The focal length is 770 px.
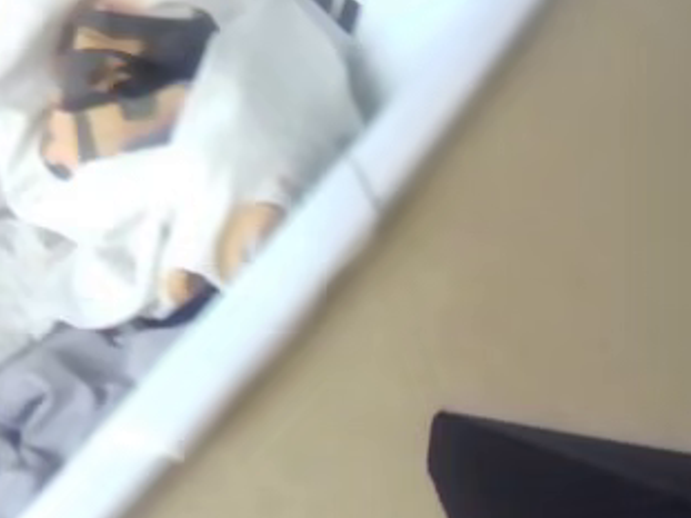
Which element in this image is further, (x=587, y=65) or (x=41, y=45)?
(x=41, y=45)

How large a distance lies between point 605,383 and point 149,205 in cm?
23.1

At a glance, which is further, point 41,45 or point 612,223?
point 41,45

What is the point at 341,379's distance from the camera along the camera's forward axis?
0.256 meters

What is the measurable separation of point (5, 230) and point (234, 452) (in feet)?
0.787

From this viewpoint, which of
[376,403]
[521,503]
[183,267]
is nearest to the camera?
[521,503]

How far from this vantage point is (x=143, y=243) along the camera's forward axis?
383mm

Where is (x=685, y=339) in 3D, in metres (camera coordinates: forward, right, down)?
(0.288, 0.138, 0.032)

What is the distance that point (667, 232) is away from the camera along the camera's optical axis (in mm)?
302

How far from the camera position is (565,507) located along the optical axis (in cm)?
8.0

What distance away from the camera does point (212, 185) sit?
1.126 ft

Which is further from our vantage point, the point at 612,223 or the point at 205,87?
the point at 205,87

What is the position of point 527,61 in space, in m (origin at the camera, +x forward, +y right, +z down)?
(0.318, 0.081, -0.084)

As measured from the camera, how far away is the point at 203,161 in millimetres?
347

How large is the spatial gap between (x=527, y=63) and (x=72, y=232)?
0.818 feet

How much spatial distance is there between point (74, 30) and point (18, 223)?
11.6cm

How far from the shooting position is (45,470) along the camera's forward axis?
0.351 metres

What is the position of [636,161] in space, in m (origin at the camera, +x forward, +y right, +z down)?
(0.311, 0.126, -0.040)

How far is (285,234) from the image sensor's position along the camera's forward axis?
0.247m

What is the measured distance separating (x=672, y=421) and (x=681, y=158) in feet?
0.376

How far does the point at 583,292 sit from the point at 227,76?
19.4cm

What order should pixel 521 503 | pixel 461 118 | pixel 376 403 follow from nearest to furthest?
pixel 521 503
pixel 376 403
pixel 461 118

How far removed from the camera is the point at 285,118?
14.41 inches
